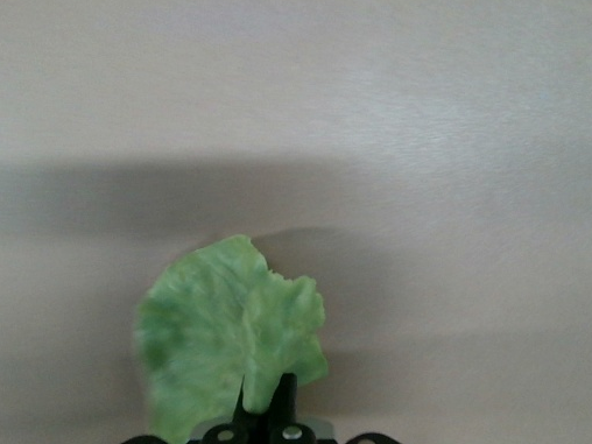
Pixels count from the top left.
Give me the range from the camera to the surface at x=435, y=174. Give it in meters. Reply in plain English.
Roughly 0.172 metres.

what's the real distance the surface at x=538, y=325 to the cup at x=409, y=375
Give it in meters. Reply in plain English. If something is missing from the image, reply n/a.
n/a

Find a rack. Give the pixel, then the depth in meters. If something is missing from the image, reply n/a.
n/a

Can you see a leaf?
yes

